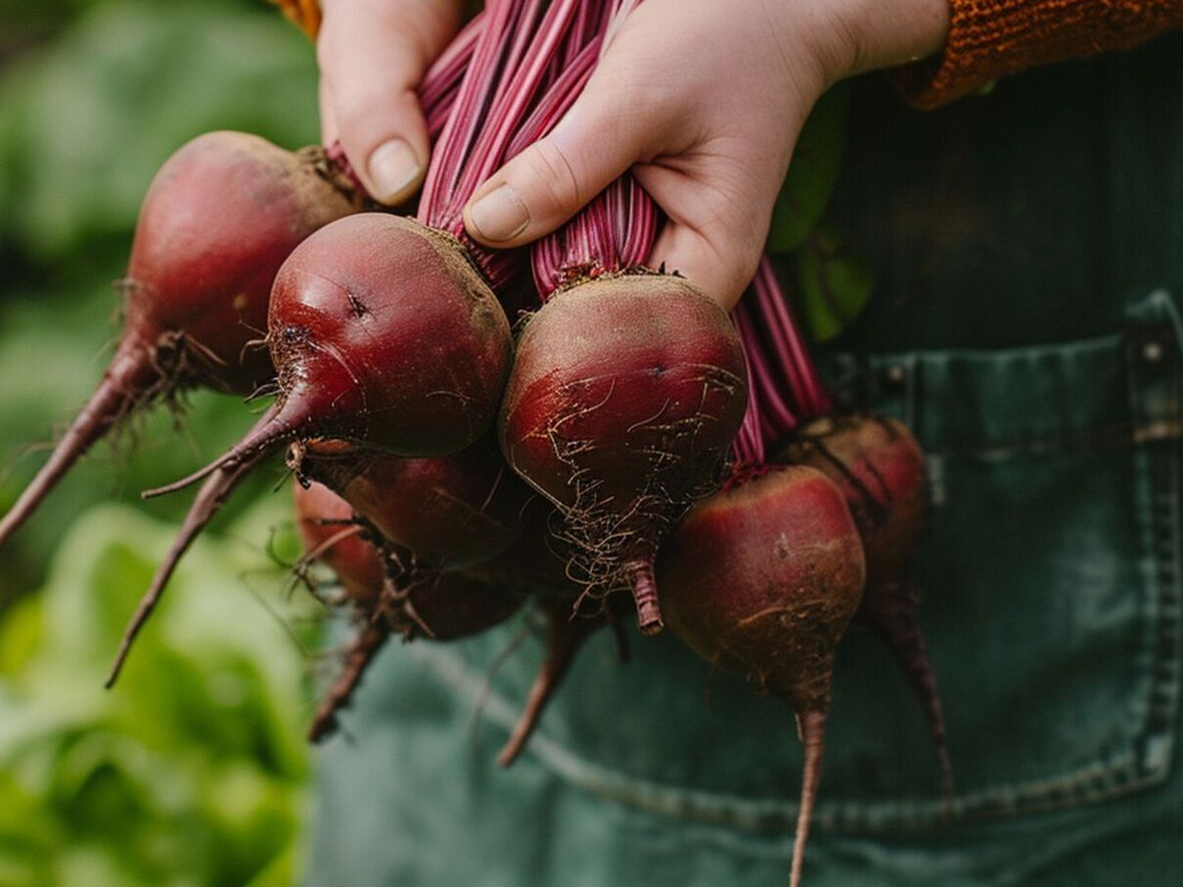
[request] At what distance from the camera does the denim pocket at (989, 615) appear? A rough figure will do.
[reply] 588 mm
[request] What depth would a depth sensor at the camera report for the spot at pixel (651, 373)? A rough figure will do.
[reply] 471 mm
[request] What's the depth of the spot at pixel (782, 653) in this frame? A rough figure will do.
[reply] 514 mm
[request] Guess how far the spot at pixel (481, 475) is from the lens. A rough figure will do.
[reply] 505 mm
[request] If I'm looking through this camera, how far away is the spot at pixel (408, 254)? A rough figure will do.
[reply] 480 mm
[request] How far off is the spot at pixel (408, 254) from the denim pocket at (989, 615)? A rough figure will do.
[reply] 207 mm
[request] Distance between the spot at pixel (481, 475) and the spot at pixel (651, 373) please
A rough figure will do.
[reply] 55 mm
